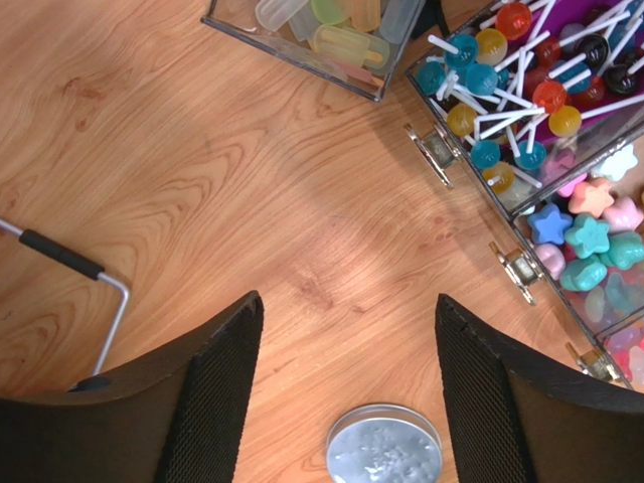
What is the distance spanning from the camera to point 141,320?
1.017ft

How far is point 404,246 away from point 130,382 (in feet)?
0.692

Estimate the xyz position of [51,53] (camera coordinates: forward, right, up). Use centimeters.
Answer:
(25.7, -15.3, 10.7)

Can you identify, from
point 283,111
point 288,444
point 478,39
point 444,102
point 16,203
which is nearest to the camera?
point 478,39

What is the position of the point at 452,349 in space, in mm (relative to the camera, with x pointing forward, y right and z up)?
(117, 36, -30)

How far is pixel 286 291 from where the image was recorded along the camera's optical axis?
288 mm

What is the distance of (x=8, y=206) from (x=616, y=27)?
1.195 ft

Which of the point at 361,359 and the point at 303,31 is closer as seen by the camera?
the point at 303,31

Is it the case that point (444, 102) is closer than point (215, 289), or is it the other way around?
point (444, 102)

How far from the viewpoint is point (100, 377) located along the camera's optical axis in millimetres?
79

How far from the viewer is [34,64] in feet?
0.853

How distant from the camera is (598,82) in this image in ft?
0.661

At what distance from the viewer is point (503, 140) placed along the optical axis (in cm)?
21.5

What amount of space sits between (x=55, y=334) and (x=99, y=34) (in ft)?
0.682

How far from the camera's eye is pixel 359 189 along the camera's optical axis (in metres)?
0.259

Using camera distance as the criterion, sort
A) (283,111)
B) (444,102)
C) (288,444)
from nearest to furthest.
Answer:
(444,102), (283,111), (288,444)

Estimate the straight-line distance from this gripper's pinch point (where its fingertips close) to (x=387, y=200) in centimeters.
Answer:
12.2

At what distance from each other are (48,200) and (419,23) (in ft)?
0.820

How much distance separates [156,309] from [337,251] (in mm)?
134

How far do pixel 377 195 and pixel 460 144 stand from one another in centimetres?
6.3

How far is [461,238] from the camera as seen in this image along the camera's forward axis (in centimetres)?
26.0

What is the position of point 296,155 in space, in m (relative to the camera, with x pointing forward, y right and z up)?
(0.257, -0.015, 0.050)

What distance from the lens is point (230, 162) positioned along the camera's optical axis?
0.865ft

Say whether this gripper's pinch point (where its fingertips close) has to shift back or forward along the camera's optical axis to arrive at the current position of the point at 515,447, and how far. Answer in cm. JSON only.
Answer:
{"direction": "back", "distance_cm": 7.6}

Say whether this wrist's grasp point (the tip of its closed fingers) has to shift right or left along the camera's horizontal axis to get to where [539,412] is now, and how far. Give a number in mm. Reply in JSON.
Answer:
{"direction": "right", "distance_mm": 24}

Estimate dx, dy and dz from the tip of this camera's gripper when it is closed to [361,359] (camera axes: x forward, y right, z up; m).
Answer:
(0.149, 0.019, -0.062)
